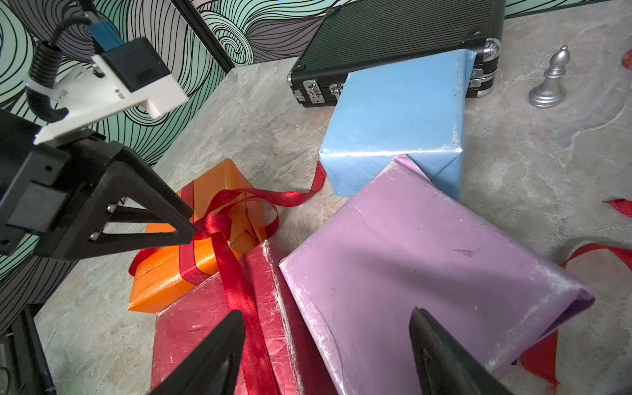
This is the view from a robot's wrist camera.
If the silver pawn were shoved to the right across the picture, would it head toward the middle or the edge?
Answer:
the edge
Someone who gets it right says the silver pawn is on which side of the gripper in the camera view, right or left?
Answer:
right
